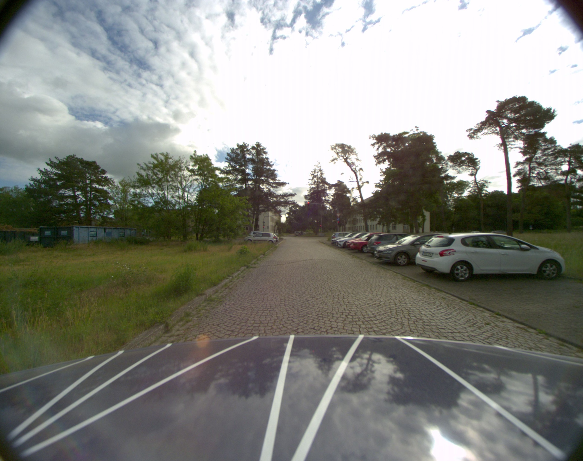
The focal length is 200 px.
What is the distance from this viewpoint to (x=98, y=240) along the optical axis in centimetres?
1605

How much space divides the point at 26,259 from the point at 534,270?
72.2 feet

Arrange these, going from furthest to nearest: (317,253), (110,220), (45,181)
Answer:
(110,220)
(45,181)
(317,253)

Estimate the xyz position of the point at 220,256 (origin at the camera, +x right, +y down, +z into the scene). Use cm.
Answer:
(-455, 149, 1301)

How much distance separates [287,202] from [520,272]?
1533 inches

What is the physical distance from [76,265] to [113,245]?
28.5 feet

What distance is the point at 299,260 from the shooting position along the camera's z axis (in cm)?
1230

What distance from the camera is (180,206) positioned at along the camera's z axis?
75.1 ft

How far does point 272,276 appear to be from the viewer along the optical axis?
7.73 metres

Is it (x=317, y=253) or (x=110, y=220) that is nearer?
(x=317, y=253)

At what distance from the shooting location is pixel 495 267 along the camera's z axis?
241 inches

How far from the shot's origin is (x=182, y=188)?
2162cm

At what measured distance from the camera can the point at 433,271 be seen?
6620 mm

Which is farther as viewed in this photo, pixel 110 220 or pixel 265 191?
pixel 110 220

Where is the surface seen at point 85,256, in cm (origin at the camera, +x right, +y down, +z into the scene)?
(-1254, 146, 1238)

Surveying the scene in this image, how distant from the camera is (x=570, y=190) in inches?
1482

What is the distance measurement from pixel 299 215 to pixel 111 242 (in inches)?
2580

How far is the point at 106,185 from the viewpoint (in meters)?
46.5

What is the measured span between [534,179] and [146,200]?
2742 inches

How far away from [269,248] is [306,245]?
806 centimetres

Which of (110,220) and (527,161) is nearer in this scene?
(527,161)

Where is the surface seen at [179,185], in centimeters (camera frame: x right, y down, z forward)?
(-1177, -490, 2135)

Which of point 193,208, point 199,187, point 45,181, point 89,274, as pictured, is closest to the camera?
point 89,274
